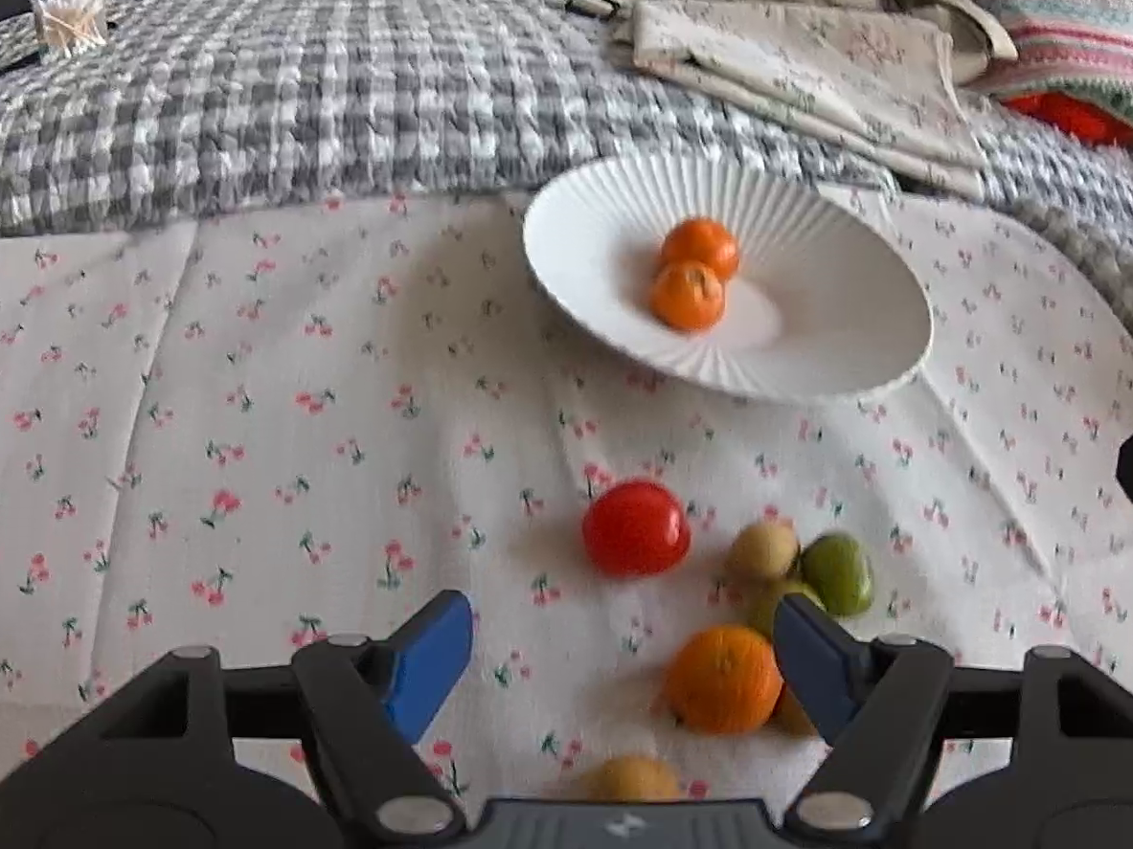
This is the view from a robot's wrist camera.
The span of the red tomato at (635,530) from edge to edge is 0.04 metres.
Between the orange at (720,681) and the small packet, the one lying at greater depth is the small packet.
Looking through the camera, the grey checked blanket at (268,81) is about 0.38 metres away.
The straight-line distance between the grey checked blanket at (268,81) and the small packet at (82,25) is 0.26 metres.
